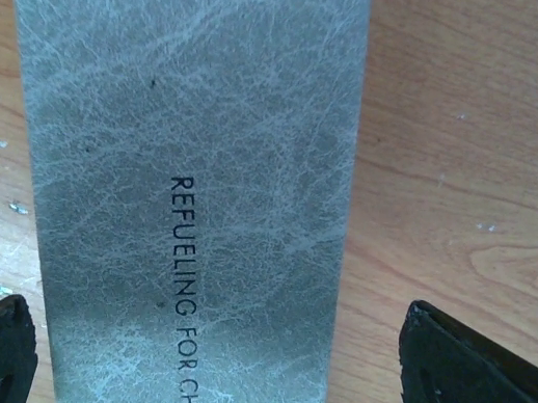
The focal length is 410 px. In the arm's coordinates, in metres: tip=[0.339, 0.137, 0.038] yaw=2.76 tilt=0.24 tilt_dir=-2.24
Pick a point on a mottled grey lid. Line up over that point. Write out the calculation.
Mottled grey lid: at (192, 56)
Going straight down, the gripper lands at: (217, 313)
Offset right in the picture ≈ -0.005 m
Offset up in the picture ≈ 0.057 m
Picture right, in the arm's axes = (cos(yaw), sin(yaw)) = (cos(2.76), sin(2.76)) = (-0.928, 0.372)
Picture up, in the arm's axes = (-sin(yaw), cos(yaw)) = (-0.372, -0.928)
Move = offset right * picture right + offset up * picture up = -0.005 * (-0.928, 0.372) + 0.057 * (-0.372, -0.928) = (-0.017, -0.055) m
New position = tip + move = (0.339, 0.137) + (-0.017, -0.055) = (0.322, 0.082) m
Length of the move = sqrt((-0.017)^2 + (-0.055)^2) = 0.058 m
Lined up before moving (within 0.02 m)? 0.058 >= 0.02, so no
